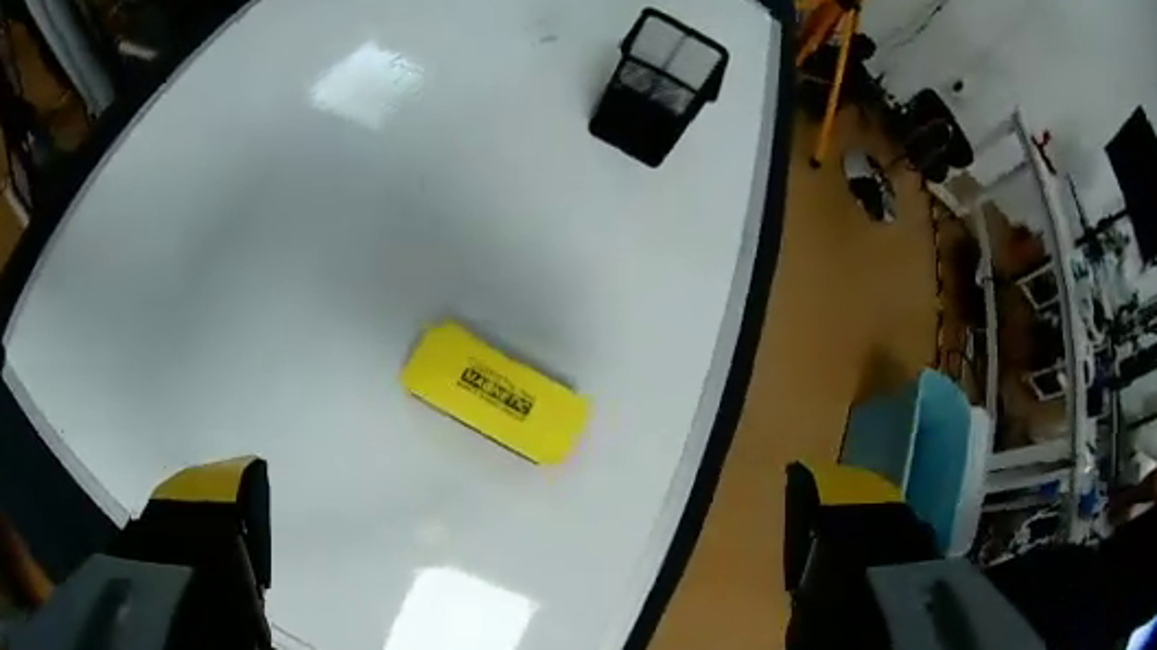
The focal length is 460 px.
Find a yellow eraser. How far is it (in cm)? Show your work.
Position in the image: (456, 373)
Edge pixels: (417, 349), (576, 440)
Size in pixels = √((576 − 417)² + (440 − 349)²) = 183 px
Actual size ≈ 11.1 cm
Depth = focal length × actual size ÷ size in pixels = 460 × 11.1 ÷ 183 = 27.9 cm
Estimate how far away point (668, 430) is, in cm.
30.2
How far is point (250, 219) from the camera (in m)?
0.305
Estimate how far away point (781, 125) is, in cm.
44.5
